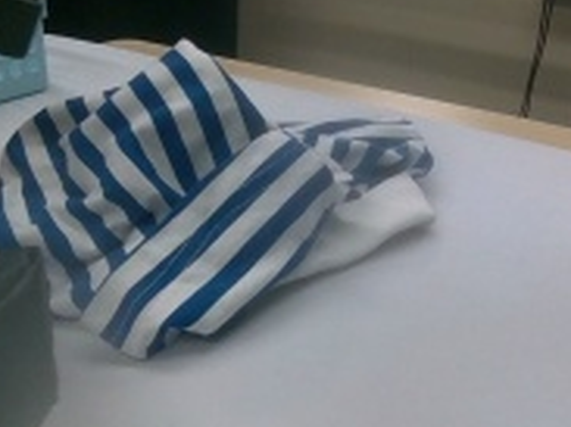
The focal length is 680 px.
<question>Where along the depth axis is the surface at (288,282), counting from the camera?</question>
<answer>~296 mm.</answer>
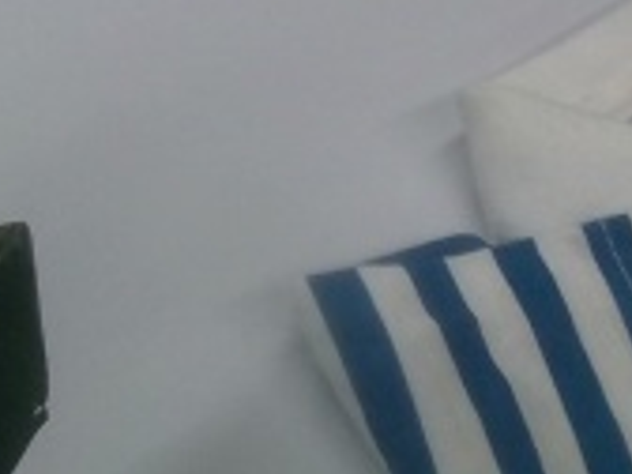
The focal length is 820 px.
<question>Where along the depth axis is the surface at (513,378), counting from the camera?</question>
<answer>~150 mm.</answer>
